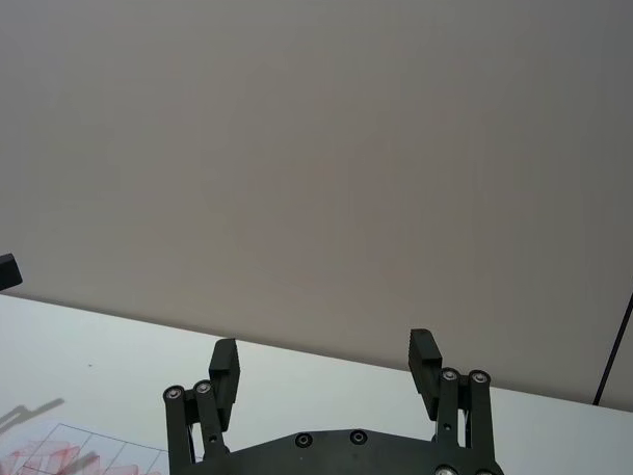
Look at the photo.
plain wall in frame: yes
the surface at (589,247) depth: 0.33 m
